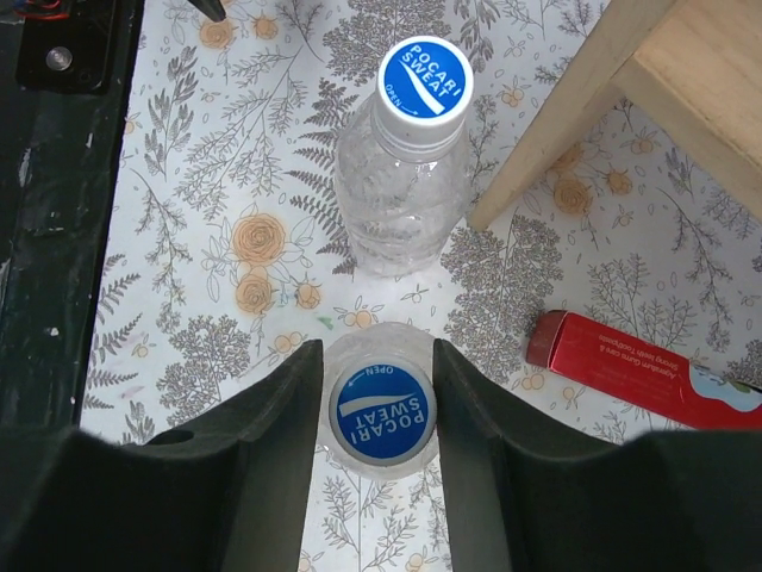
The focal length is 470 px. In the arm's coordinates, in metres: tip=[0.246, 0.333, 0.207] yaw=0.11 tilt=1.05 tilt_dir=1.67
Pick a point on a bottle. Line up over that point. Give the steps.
Bottle: at (403, 184)
Going straight down, the gripper lands at: (377, 351)
Offset right in the image ≈ 0.010 m
Offset up in the image ≈ 0.064 m
Image right, in the arm's axes = (cos(yaw), sin(yaw)) = (cos(0.11), sin(0.11)) = (0.994, 0.110)
Image up, in the arm's axes = (-sin(yaw), cos(yaw)) = (-0.110, 0.994)
Move = offset right * image right + offset up * image up = 0.010 * (0.994, 0.110) + 0.064 * (-0.110, 0.994) = (0.003, 0.065) m
Goal = tip + move = (0.246, 0.333) + (0.003, 0.065) = (0.249, 0.398) m
Distance to move = sqrt(0.003^2 + 0.065^2) = 0.065 m
Lined up to begin with (within 0.02 m)? 0.065 >= 0.02, so no
